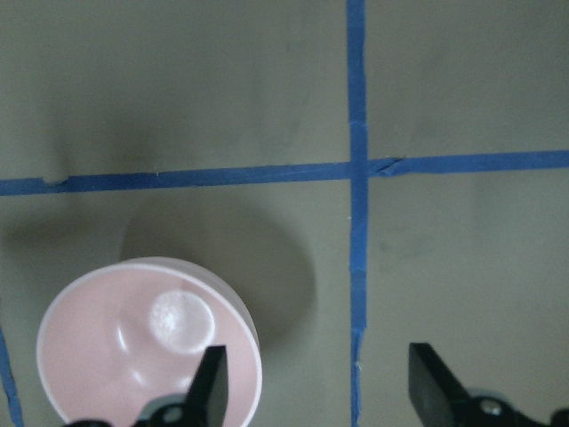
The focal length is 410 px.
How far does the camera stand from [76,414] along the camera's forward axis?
226mm

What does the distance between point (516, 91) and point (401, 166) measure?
0.071 m

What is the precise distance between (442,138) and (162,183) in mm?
161

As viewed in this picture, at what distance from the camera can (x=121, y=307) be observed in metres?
0.254

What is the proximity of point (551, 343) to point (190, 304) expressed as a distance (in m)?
0.222

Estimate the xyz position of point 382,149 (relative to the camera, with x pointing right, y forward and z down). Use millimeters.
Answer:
(54, 230, -36)

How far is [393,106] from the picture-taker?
0.224 m

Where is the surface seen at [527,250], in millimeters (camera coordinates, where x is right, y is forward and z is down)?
(140, 238, 21)

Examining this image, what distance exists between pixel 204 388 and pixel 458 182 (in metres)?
0.178

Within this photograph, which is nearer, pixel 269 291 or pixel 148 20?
pixel 148 20

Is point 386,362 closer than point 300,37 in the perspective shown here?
No

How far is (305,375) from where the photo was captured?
0.267 metres

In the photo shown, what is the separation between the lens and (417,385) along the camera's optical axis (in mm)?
144

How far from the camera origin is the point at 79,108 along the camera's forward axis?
0.235 meters

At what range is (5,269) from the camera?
263 millimetres

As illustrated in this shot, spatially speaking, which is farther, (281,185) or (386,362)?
(386,362)

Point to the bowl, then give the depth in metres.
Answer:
(146,348), 0.262 metres

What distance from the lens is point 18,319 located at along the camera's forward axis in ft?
0.890
